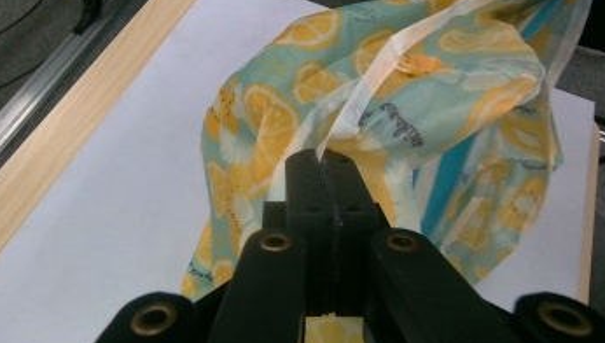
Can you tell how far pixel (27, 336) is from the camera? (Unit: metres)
0.304 m

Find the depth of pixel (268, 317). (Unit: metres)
0.055 m

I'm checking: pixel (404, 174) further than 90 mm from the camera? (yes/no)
yes

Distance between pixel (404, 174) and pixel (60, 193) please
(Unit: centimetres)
35.1 cm

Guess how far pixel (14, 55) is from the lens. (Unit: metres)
1.129 m

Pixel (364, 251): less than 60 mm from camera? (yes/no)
no

